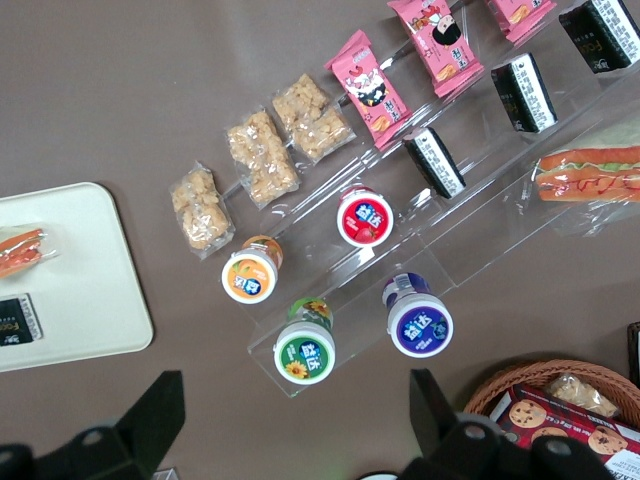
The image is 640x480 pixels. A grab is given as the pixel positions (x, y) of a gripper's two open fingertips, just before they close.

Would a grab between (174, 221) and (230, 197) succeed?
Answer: Yes

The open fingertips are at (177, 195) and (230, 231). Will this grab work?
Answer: No

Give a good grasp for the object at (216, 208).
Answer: [[174, 223], [230, 194]]

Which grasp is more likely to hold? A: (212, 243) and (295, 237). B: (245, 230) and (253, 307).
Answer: B

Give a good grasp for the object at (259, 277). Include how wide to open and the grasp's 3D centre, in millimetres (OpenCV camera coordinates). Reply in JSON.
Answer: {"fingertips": [[225, 250], [283, 288]], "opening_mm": 75, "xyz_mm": [-76, 31, 420]}

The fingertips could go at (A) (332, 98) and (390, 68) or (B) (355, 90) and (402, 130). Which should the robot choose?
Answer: A

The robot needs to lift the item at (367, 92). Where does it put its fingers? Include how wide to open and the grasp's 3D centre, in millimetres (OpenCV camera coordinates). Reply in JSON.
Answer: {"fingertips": [[344, 110], [391, 77]], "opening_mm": 68, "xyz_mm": [53, -180, 471]}

